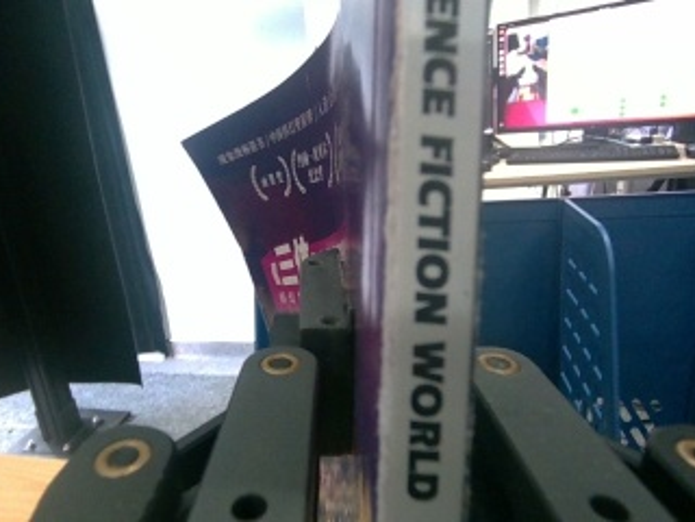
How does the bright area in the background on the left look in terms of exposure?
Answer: It looks overexposed, washed out to nearly pure white.
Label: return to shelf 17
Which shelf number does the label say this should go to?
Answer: Shelf 17
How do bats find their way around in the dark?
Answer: Most bats use echolocation, making high-pitched sounds and listening for the echoes.
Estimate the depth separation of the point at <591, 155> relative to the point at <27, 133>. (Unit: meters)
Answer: approx. 0.20 m
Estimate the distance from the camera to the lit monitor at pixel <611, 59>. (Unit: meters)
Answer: approx. 1.51 m
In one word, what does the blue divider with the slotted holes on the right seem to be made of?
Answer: Plastic
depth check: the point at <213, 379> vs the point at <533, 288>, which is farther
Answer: the point at <213, 379>
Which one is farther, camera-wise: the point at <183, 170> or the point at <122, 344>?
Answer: the point at <183, 170>
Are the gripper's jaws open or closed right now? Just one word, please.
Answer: Closed
